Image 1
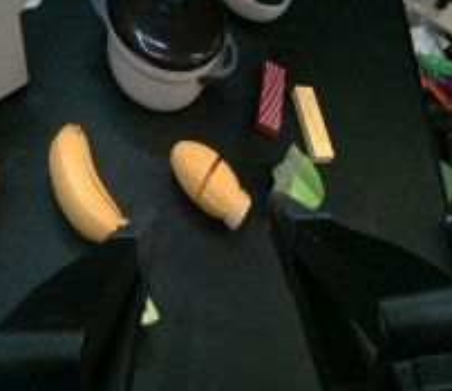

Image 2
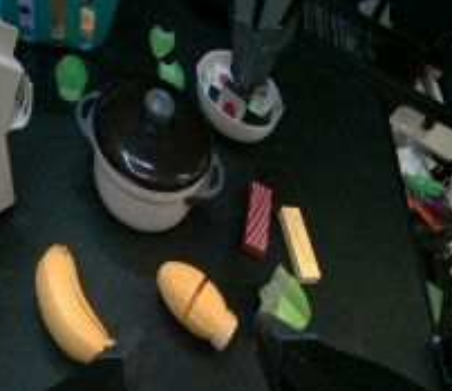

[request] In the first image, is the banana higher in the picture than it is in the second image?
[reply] yes
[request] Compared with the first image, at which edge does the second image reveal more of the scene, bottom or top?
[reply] top
